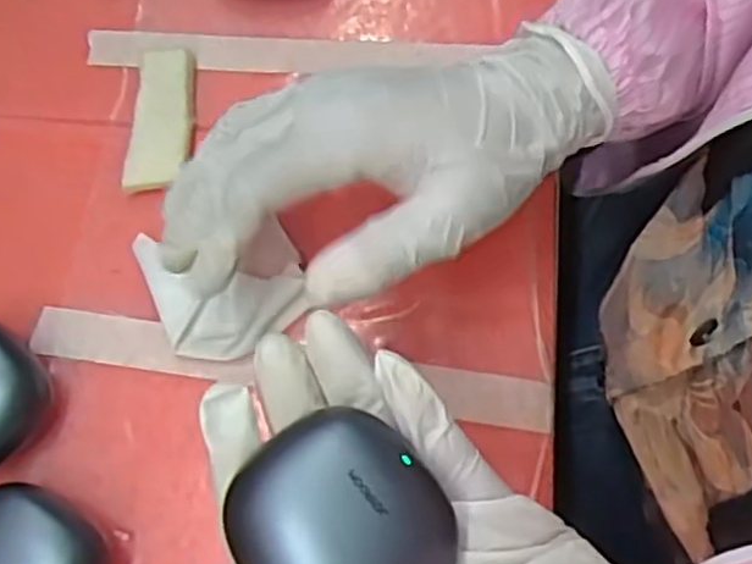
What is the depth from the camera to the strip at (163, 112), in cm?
34.3
